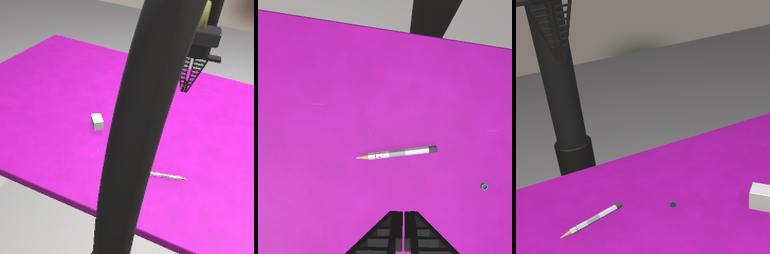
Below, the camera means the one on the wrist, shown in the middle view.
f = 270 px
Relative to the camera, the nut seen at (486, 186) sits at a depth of 407 millimetres.
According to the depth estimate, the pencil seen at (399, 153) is 406 millimetres from the camera.
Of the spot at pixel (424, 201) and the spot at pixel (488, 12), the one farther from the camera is the spot at pixel (488, 12).
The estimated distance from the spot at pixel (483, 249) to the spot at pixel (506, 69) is 281 millimetres.
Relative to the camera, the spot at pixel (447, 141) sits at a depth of 411 millimetres.
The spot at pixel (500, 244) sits 412 millimetres from the camera.
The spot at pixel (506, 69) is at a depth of 402 millimetres.
